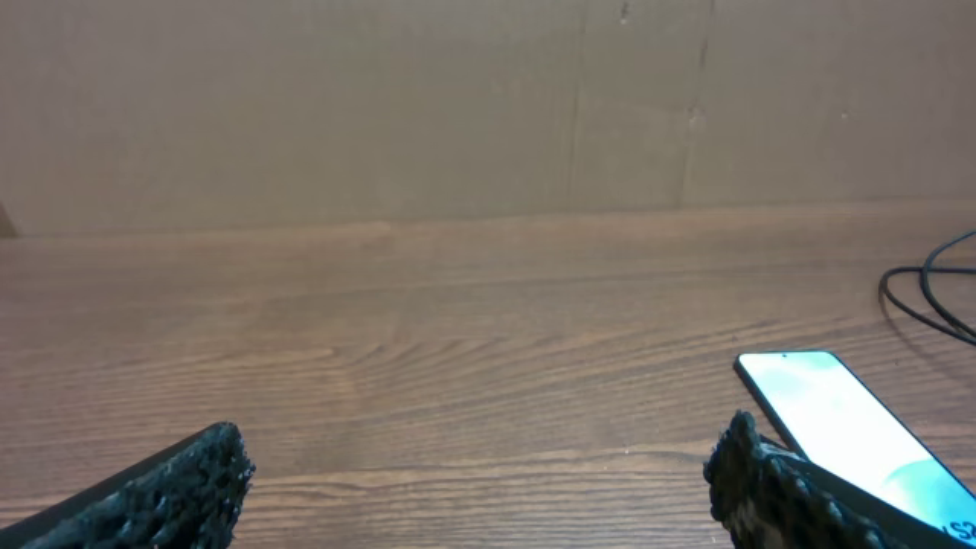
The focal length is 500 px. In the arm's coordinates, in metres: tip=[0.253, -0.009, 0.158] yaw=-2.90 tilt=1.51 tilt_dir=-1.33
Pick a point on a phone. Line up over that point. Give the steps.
Phone: pixel (834, 424)
Where the gripper would land: below the picture
Error right in the picture ≈ 0.220 m
Error up in the picture ≈ 0.159 m
Picture right, in the arm's axes = (cos(yaw), sin(yaw)) = (cos(-2.90), sin(-2.90)) = (-0.971, -0.239)
Picture up, in the arm's axes = (-sin(yaw), cos(yaw)) = (0.239, -0.971)
Move = error right * picture right + error up * picture up = 0.220 * (-0.971, -0.239) + 0.159 * (0.239, -0.971) = (-0.176, -0.207) m
Goal = tip + move = (0.253, -0.009) + (-0.176, -0.207) = (0.077, -0.216) m
Distance to move = sqrt((-0.176)^2 + (-0.207)^2) = 0.272 m
Already lined up (within 0.02 m)? 0.272 >= 0.02, so no
